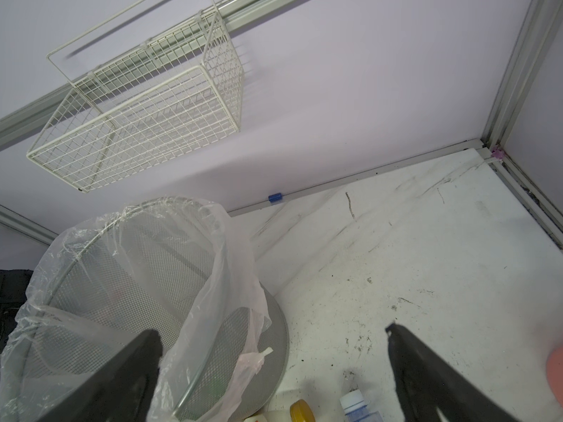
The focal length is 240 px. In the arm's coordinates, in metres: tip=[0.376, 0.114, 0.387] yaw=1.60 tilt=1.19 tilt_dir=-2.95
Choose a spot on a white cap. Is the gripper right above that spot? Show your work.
White cap: pixel (351, 400)
Where the gripper would land: (358, 392)
Offset right in the picture ≈ -0.010 m
Offset up in the picture ≈ -0.009 m
Picture right, in the arm's axes = (cos(yaw), sin(yaw)) = (cos(1.60), sin(1.60)) = (-0.029, 1.000)
Picture up, in the arm's axes = (-sin(yaw), cos(yaw)) = (-1.000, -0.029)
Move = offset right * picture right + offset up * picture up = -0.010 * (-0.029, 1.000) + (-0.009) * (-1.000, -0.029) = (0.009, -0.010) m
Target = tip + move = (0.376, 0.114) + (0.009, -0.010) = (0.385, 0.104) m
Distance to move = sqrt(0.009^2 + (-0.010)^2) = 0.013 m
Lined up (within 0.02 m)? 0.013 < 0.02, so yes
